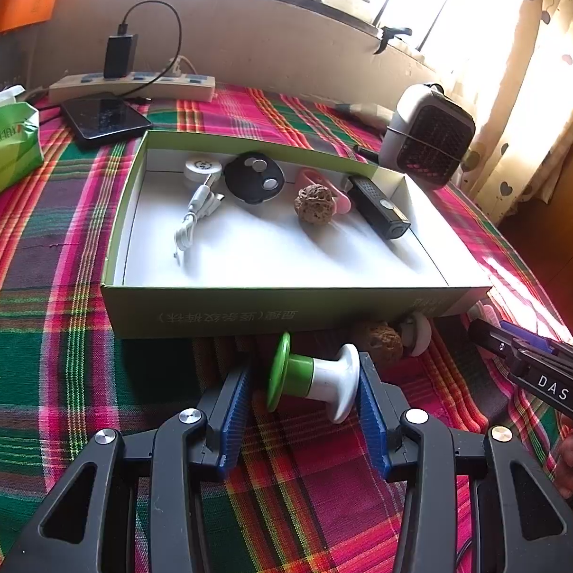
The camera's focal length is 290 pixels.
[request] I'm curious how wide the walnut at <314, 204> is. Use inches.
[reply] That'd be about 1.1 inches.
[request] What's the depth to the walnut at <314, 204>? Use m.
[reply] That's 0.191 metres.
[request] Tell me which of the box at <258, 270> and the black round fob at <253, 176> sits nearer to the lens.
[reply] Should be the box.
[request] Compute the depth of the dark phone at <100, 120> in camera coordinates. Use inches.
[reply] The dark phone at <100, 120> sits about 8.2 inches away.
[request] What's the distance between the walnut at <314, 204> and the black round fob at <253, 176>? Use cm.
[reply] I get 4.9 centimetres.
